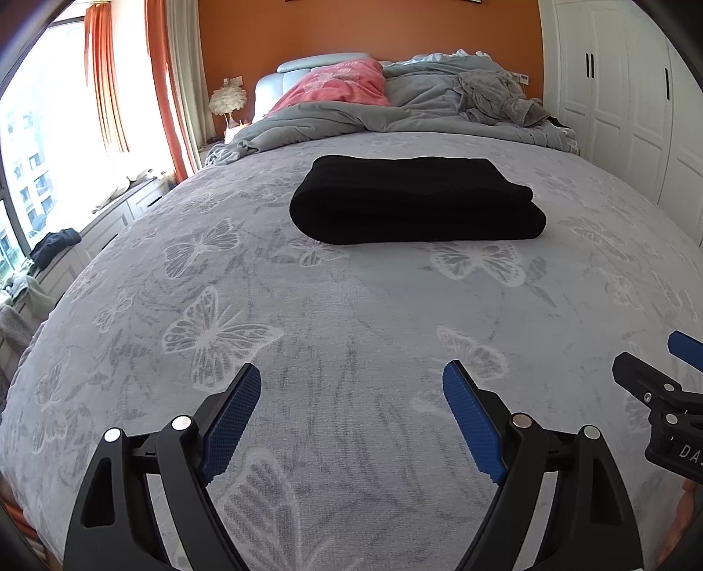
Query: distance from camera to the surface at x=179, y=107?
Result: Approximately 117.2 cm
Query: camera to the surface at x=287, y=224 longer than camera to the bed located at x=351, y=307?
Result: Yes
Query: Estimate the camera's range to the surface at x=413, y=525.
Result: Approximately 9.8 cm
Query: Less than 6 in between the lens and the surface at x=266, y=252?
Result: No
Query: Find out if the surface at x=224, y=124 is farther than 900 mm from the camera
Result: Yes
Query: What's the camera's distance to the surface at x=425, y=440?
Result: Approximately 13.6 cm
